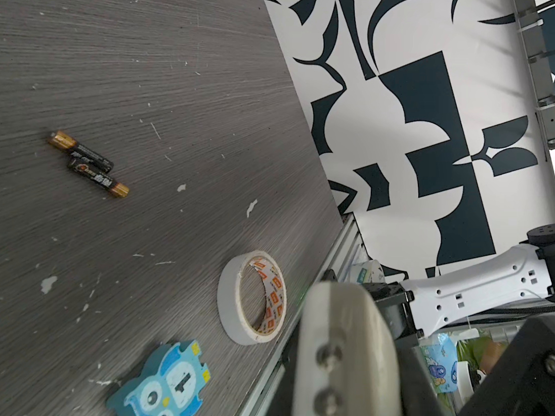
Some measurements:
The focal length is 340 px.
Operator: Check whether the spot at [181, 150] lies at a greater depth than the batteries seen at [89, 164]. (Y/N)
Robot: Y
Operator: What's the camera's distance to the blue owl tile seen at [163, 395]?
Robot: Somewhere near 28.8cm.
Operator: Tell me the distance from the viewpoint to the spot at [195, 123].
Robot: Estimated at 40.5cm.
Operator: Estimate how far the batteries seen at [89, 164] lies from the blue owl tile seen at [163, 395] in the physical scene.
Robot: roughly 17.0cm
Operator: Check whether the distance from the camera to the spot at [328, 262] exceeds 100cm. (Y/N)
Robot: N
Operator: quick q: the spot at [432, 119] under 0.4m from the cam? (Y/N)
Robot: N
